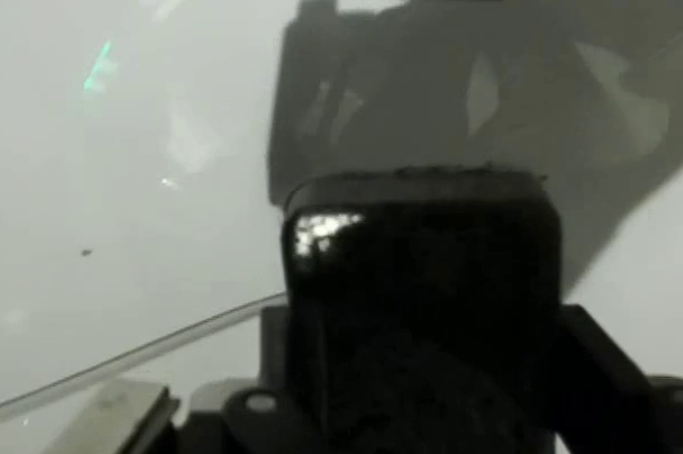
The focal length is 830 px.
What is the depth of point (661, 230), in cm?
28.6
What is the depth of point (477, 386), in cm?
15.0
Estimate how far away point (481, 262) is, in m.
0.15
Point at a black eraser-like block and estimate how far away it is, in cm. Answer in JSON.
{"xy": [422, 260], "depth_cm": 14.8}
